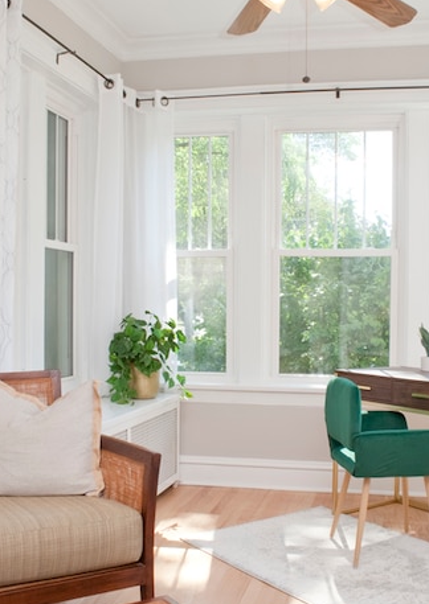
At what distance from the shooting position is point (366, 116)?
4.47 metres

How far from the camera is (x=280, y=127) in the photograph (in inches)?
181

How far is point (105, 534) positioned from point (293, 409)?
7.52 ft

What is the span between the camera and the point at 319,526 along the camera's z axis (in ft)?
12.0

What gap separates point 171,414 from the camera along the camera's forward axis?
447 cm

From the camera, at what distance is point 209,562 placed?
320cm

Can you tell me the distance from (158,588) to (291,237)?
7.93 feet

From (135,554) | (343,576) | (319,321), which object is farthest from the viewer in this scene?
(319,321)

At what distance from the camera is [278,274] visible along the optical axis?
460 cm

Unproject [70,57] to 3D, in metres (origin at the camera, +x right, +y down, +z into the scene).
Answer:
(-0.76, -1.30, 3.95)

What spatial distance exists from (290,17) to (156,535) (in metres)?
2.98

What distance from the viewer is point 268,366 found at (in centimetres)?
458

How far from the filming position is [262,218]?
4555 millimetres

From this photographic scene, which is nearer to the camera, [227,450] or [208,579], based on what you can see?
[208,579]

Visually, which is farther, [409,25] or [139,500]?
[409,25]

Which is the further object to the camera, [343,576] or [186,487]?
[186,487]

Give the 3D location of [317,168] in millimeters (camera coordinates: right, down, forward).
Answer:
(658, -848, 4568)

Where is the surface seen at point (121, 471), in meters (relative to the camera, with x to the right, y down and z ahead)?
(-0.33, 0.61, 2.57)

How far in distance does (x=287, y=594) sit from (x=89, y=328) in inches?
78.1

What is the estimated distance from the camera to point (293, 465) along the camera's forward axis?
4429mm

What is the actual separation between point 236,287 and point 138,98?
4.38ft

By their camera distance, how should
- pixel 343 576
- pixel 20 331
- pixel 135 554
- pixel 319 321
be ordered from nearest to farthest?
1. pixel 135 554
2. pixel 343 576
3. pixel 20 331
4. pixel 319 321

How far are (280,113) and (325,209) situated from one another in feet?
2.19
